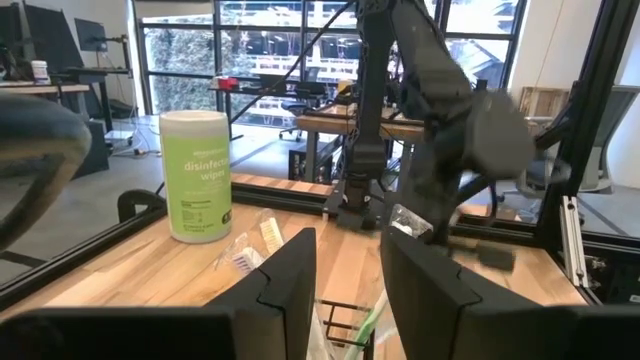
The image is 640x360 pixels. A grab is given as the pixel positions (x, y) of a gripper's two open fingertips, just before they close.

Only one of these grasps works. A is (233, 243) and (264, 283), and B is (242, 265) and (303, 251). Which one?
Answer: B

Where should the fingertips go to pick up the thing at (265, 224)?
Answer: [[252, 259], [289, 251]]

